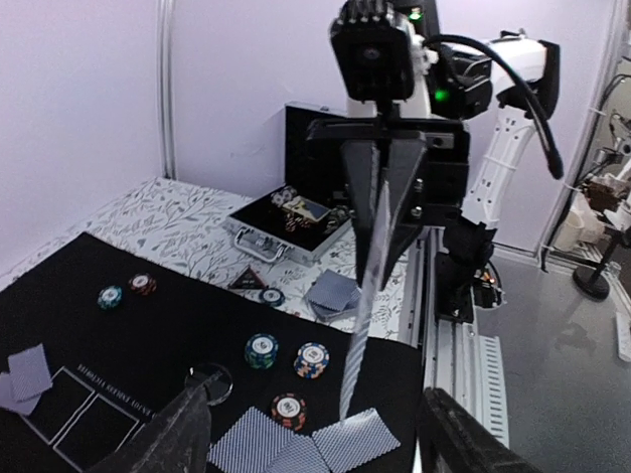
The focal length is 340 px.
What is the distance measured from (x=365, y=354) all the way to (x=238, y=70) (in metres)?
0.675

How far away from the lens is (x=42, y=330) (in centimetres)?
39.5

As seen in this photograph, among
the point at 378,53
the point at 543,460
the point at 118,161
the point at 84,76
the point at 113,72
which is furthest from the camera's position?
the point at 118,161

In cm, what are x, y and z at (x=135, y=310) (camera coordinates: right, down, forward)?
(-27.6, 11.4, 47.0)

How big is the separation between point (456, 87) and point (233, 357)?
15.97 inches

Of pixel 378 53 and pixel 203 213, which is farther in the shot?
pixel 203 213

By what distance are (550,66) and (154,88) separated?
0.875 meters

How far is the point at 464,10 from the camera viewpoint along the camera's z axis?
534 millimetres

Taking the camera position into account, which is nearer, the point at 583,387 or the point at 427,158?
the point at 427,158

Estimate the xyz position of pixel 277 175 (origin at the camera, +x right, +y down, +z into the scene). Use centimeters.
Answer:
(-9.6, -15.3, 85.1)

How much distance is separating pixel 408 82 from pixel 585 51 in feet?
2.236

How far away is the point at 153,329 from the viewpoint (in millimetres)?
446

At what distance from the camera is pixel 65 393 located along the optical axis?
1.065 ft

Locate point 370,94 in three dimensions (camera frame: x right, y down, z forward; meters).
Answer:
(0.028, -0.071, 0.161)

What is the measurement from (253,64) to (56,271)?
1.999 feet

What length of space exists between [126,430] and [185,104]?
780mm

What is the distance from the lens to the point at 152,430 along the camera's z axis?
0.067m

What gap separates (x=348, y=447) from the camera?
0.333 meters

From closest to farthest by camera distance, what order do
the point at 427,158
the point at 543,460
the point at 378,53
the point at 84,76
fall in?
the point at 378,53 → the point at 427,158 → the point at 543,460 → the point at 84,76

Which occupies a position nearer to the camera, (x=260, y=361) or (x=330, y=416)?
(x=330, y=416)

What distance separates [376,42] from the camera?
0.422ft

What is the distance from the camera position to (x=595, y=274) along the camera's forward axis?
63.9 cm

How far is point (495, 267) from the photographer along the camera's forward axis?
678 millimetres
